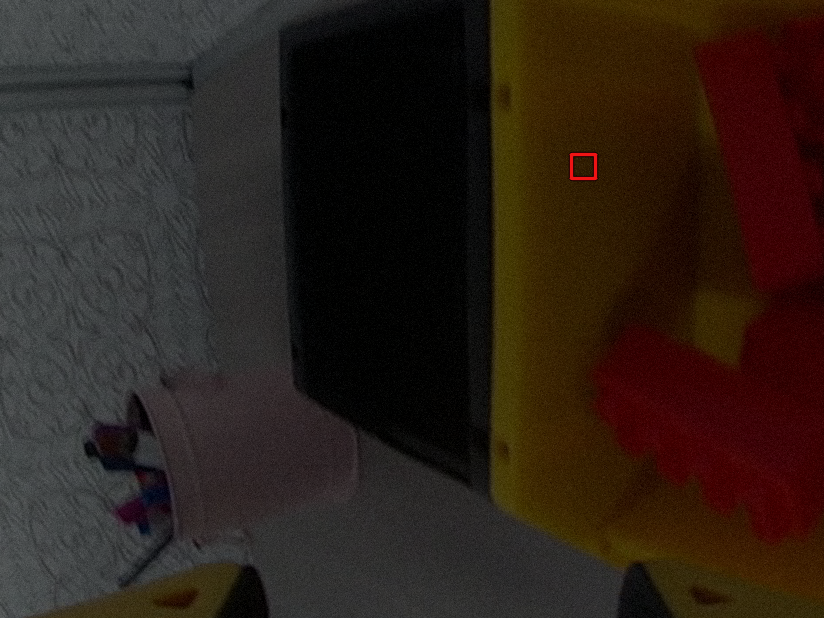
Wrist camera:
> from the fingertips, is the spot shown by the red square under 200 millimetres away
yep
